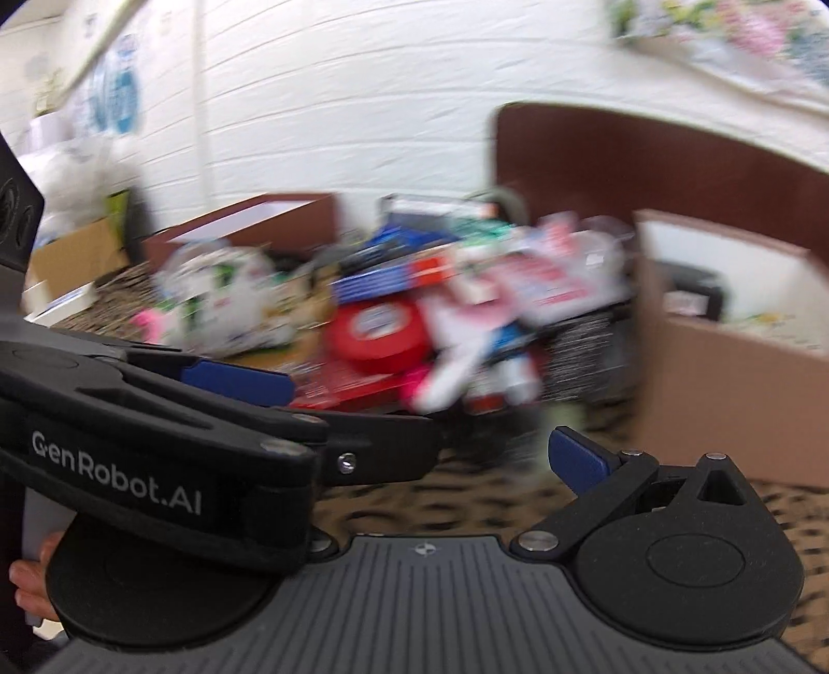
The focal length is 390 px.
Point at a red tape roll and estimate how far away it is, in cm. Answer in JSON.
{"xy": [381, 335], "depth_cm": 28.1}
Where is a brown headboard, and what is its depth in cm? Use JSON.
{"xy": [568, 157], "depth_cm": 44.3}
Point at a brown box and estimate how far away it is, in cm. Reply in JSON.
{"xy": [289, 223], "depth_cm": 54.2}
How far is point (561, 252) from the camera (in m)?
0.390
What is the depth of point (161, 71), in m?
0.663
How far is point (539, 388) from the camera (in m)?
0.278
